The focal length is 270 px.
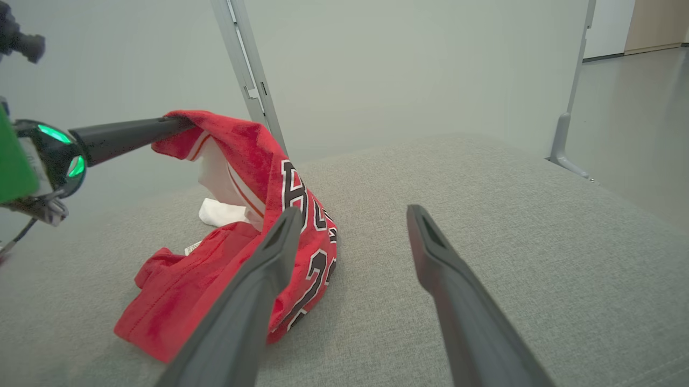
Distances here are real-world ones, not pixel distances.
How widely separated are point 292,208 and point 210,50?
0.763 meters

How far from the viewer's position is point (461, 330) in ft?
0.210

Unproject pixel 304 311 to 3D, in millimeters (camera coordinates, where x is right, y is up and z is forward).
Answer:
(-34, -101, 230)

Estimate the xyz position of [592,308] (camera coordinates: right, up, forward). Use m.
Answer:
(0.198, -0.090, 0.204)

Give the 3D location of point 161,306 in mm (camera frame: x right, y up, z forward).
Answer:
(-164, -100, 235)

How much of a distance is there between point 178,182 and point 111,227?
1.441ft

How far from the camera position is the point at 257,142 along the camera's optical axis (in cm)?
21.5

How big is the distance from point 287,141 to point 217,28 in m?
0.340

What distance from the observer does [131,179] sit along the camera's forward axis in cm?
80.9

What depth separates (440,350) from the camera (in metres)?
0.199

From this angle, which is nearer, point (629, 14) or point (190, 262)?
point (190, 262)

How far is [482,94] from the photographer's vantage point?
2.715 ft

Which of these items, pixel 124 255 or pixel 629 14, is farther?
pixel 629 14

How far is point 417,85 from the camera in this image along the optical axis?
0.794 meters

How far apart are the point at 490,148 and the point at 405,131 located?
1.366ft

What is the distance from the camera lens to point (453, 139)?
52.9 cm

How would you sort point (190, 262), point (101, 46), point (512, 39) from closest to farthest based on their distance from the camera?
point (190, 262), point (101, 46), point (512, 39)

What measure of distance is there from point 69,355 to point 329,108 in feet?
2.386

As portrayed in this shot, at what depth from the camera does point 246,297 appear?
69mm

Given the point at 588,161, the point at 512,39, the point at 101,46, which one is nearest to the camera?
the point at 101,46

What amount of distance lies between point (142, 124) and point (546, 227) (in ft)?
1.257

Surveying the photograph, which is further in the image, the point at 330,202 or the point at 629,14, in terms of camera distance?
the point at 629,14

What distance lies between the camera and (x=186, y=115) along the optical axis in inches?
8.60
